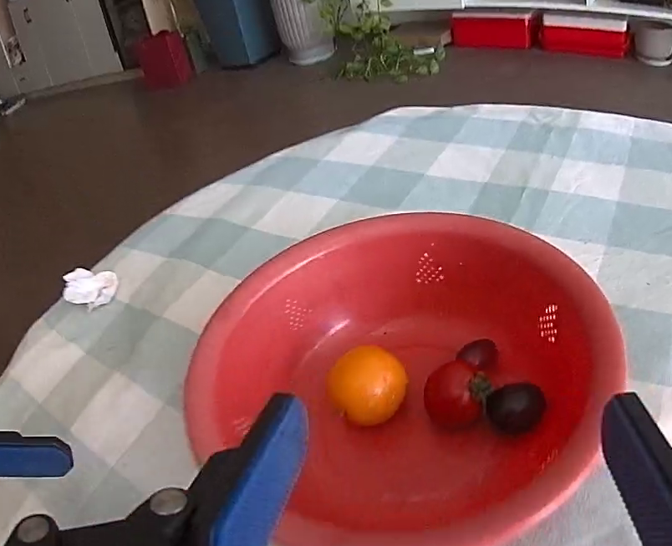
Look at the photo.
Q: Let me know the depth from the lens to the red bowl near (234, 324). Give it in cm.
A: Seen from the camera, the red bowl near (234, 324) lies at a depth of 25.8 centimetres.
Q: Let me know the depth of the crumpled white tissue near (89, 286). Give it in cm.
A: Seen from the camera, the crumpled white tissue near (89, 286) lies at a depth of 38.8 centimetres.
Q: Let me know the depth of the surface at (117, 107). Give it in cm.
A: Seen from the camera, the surface at (117, 107) lies at a depth of 272.3 centimetres.
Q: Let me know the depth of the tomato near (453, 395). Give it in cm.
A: Seen from the camera, the tomato near (453, 395) lies at a depth of 22.6 centimetres.
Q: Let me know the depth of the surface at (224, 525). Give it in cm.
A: Seen from the camera, the surface at (224, 525) lies at a depth of 7.6 centimetres.
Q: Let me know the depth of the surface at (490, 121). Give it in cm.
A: Seen from the camera, the surface at (490, 121) lies at a depth of 46.5 centimetres.
